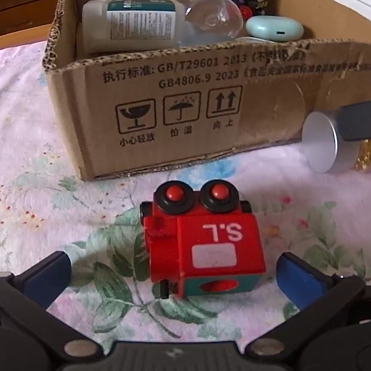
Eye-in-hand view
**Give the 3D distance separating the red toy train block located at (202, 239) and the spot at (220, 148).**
Estimated: 7.9 cm.

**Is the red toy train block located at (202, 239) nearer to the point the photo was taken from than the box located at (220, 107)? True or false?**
True.

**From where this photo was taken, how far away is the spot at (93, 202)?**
The spot at (93, 202) sits about 17.4 cm away.

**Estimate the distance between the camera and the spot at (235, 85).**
I'd say 16.1 cm.

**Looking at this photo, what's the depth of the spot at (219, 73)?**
The spot at (219, 73) sits about 15.2 cm away.

